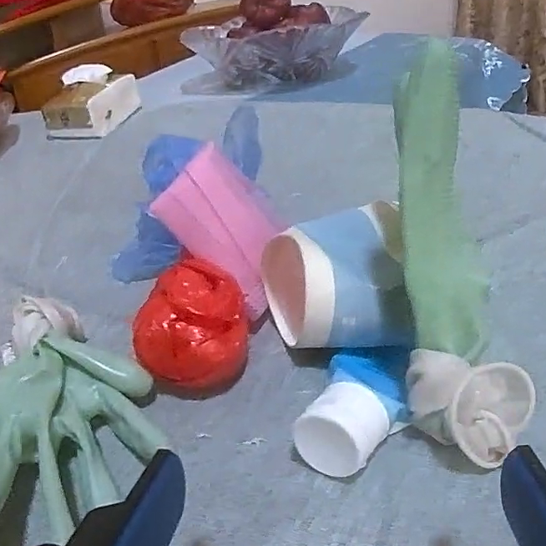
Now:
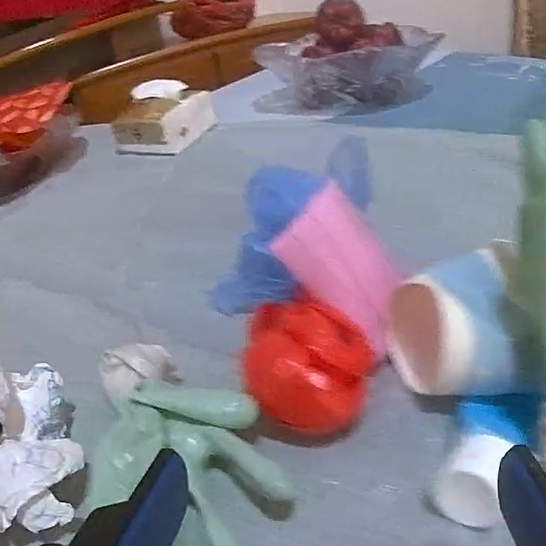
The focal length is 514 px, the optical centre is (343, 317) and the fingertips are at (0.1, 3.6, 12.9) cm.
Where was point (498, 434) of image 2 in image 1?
[364, 383]
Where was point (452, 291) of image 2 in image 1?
[320, 243]
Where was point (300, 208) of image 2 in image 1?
[181, 170]
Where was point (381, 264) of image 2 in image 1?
[259, 222]
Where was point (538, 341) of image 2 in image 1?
[404, 289]
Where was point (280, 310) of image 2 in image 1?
[167, 272]
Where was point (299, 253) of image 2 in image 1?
[177, 213]
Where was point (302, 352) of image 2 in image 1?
[174, 306]
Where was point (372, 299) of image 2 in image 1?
[247, 255]
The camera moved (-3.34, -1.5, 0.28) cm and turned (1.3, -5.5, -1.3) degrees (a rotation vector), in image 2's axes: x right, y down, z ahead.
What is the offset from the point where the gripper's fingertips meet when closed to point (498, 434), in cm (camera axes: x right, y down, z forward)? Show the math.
Same point in image 1: (364, 383)
Lens distortion: too large to triangulate
Depth by eye: about 18.7 cm
Right of the camera: about 6.0 cm
Down from the camera: about 4.5 cm
From the fingertips = (right, down, depth) - fingertips = (6.0, 4.5, 18.7) - (0.1, 3.6, 12.9) = (5.9, 0.9, 5.8) cm
Between the fingers? no
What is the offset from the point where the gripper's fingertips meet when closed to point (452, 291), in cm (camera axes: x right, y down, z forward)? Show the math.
Same point in image 1: (320, 243)
Lens distortion: small
With the camera's turn undone = (320, 243) rotated by (-1.3, 5.5, 1.3) degrees = (371, 255)
Shift in x = 371 - 452 = -81 px
Pixels from centre = 371 - 343 = 28 px
Depth = (focal length * move right - pixels from centre * move ahead) / shift = (514 * (-3.34) - 28 * 0.28) / (-81) = (-1716.76 - 7.84) / (-81) = -1724.6 / (-81) = 21.3 cm
Right of the camera = (x - centre x) * depth / focal length = (452 - 343) * 21.3 / 514 = 4.5 cm
Down from the camera = (y - centre y) * depth / focal length = (291 - 317) * 21.3 / 514 = -1.1 cm
From the fingertips = (right, down, depth) - fingertips = (4.5, -1.1, 21.3) - (0.1, 3.6, 12.9) = (4.4, -4.7, 8.4) cm
Between the fingers? no
